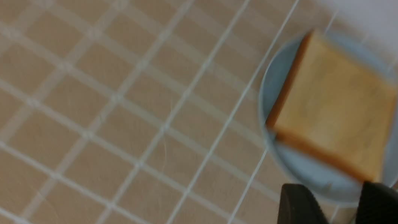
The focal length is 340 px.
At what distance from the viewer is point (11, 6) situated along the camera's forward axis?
0.952 ft

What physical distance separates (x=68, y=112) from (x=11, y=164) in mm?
57

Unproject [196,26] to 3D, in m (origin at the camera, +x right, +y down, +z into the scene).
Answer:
(-0.003, -0.088, 0.350)

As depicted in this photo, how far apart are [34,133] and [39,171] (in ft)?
0.098

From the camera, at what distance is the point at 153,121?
1.002 feet

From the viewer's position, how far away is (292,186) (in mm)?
110

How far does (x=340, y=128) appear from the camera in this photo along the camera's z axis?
1.176ft

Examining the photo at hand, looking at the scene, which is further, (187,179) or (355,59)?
(355,59)

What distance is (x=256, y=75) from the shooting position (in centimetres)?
36.0

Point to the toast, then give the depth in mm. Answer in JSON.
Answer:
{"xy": [336, 105], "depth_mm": 366}

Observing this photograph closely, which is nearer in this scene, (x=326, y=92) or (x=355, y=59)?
(x=326, y=92)

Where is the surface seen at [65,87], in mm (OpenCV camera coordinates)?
(-111, -20, 286)

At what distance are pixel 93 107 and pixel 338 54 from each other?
0.888 feet

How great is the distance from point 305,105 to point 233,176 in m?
0.108

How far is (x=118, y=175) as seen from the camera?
11.10 inches

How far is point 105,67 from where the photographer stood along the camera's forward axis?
0.304 meters

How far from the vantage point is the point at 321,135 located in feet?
1.139

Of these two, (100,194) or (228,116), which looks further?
(228,116)
